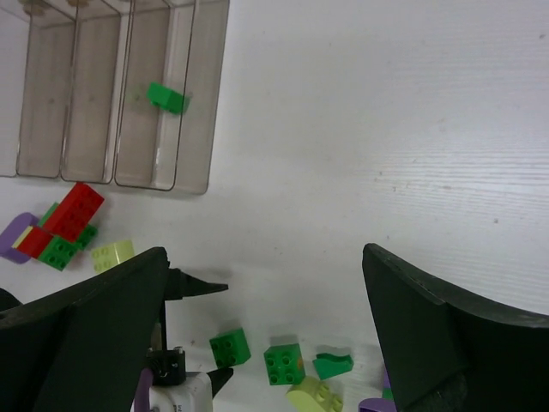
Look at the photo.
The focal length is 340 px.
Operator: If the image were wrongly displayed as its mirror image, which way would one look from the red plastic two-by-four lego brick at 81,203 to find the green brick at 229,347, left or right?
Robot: left
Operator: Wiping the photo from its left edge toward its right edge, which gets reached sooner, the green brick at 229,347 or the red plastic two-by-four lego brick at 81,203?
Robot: the red plastic two-by-four lego brick
